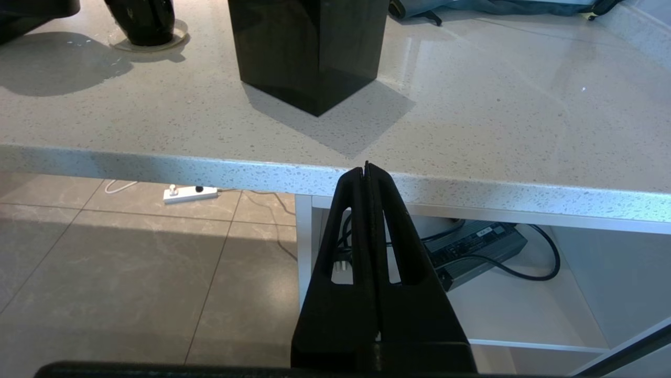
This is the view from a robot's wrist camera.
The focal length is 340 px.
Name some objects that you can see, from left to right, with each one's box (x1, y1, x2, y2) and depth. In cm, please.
1. black cup: [105, 0, 175, 46], 45.5 cm
2. clear round coaster: [108, 19, 188, 52], 48.6 cm
3. white power strip: [163, 185, 218, 204], 136.1 cm
4. black square box: [229, 0, 388, 116], 33.7 cm

